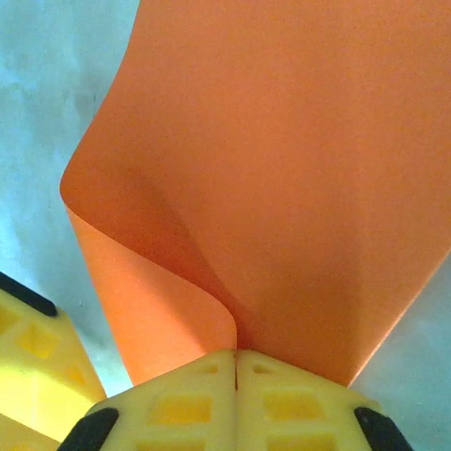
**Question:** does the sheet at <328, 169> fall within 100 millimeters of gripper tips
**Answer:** yes

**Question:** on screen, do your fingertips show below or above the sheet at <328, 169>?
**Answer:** below

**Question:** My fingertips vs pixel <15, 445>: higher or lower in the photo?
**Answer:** higher

